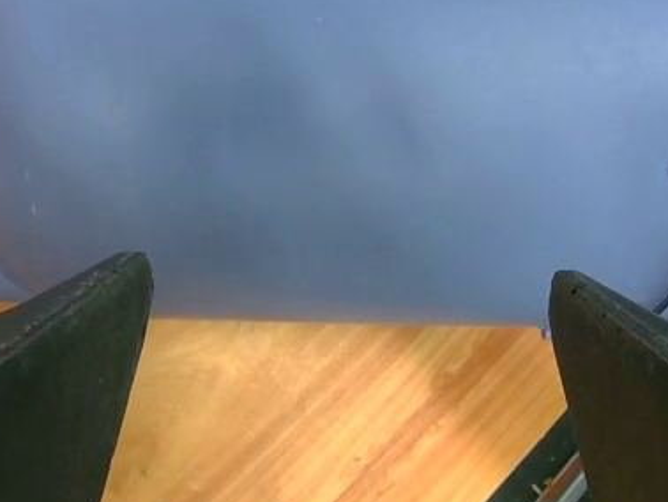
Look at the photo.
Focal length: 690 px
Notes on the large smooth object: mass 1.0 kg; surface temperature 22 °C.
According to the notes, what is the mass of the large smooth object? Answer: 1.0 kg
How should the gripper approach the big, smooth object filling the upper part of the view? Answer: Slowly, avoiding bumping it.
Straight-line distance, the spot at pixel 175,172 to the blue container seen at 340,64? Answer: About 64 millimetres apart.
what depth is the blue container seen at 340,64 at Answer: Depth: 213 millimetres.
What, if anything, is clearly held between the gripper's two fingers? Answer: Nothing is clearly held between the fingers.
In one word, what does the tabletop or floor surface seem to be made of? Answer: Wood
